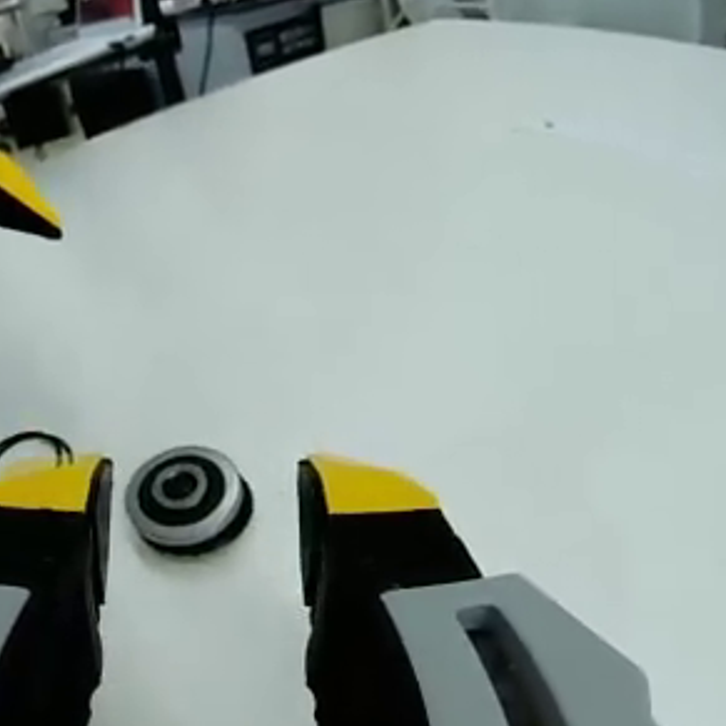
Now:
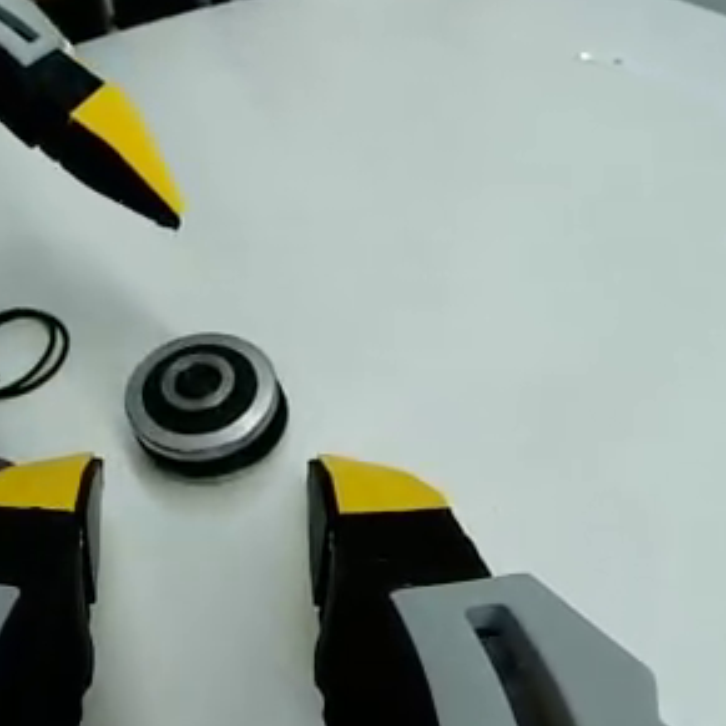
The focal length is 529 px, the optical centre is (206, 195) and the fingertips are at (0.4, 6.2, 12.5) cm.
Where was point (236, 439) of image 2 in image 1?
[214, 525]
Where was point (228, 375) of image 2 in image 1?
[202, 480]
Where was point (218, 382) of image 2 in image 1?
[195, 486]
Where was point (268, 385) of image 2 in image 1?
[234, 482]
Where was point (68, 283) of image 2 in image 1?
[62, 397]
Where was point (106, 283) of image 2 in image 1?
[93, 390]
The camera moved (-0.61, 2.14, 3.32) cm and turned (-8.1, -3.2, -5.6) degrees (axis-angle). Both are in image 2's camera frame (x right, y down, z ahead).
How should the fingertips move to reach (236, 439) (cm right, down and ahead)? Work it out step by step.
In image 1: (214, 525)
Lens distortion: too large to triangulate
Depth by eye ~ 11.9 cm
Right of the camera ~ 0.8 cm
Down from the camera ~ 5.9 cm
From the fingertips = (right, down, depth) - fingertips = (0.8, 5.9, 11.9) - (0.4, 6.2, 12.5) = (0.4, -0.3, -0.6) cm
If I closed now, would that point be between the fingertips? yes
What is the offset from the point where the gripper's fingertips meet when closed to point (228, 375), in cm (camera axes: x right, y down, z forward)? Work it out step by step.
In image 1: (202, 480)
Lens distortion: too large to triangulate
Depth by eye ~ 13.3 cm
Right of the camera ~ 0.6 cm
Down from the camera ~ 4.7 cm
From the fingertips = (right, down, depth) - fingertips = (0.6, 4.7, 13.3) - (0.4, 6.2, 12.5) = (0.2, -1.5, 0.8) cm
If I closed now, would that point be between the fingertips? maybe
